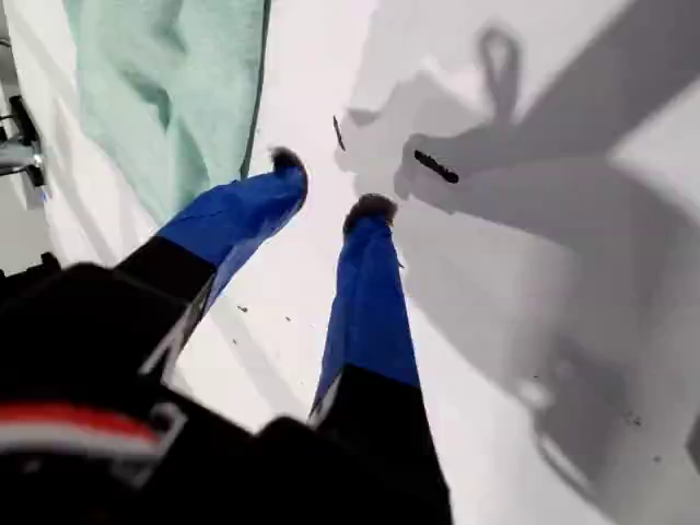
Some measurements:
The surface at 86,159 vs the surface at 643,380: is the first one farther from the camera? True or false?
True
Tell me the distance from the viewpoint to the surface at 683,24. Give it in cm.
10.6 cm
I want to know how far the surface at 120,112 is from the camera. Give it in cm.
32.1 cm
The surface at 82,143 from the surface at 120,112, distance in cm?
16.0 cm
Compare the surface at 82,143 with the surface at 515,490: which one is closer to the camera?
The surface at 515,490
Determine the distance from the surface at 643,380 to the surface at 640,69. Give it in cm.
7.8 cm
